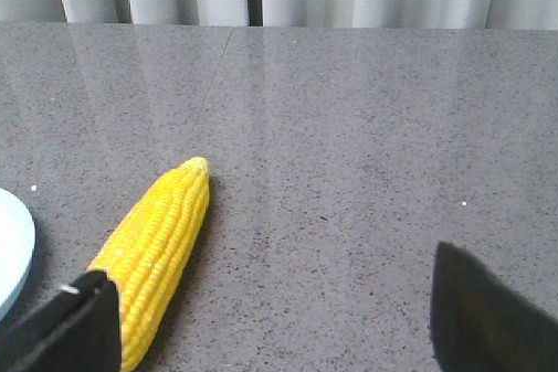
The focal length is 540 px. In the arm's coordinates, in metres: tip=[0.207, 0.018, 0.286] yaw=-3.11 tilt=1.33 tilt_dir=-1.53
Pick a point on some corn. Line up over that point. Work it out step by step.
Corn: pixel (145, 254)
Spot straight below the gripper: below the picture
Error right in the picture: about -0.083 m
Error up in the picture: about 0.149 m
Picture right, in the arm's axes = (cos(yaw), sin(yaw)) = (cos(-3.11), sin(-3.11)) = (-1.000, -0.032)
Picture up, in the arm's axes = (-sin(yaw), cos(yaw)) = (0.032, -1.000)
Move = error right * picture right + error up * picture up = -0.083 * (-1.000, -0.032) + 0.149 * (0.032, -1.000) = (0.088, -0.146) m
Target = tip + move = (0.207, 0.018) + (0.088, -0.146) = (0.295, -0.128) m
Distance to move = sqrt(0.088^2 + (-0.146)^2) = 0.170 m
Already lined up (within 0.02 m)? 0.170 >= 0.02, so no
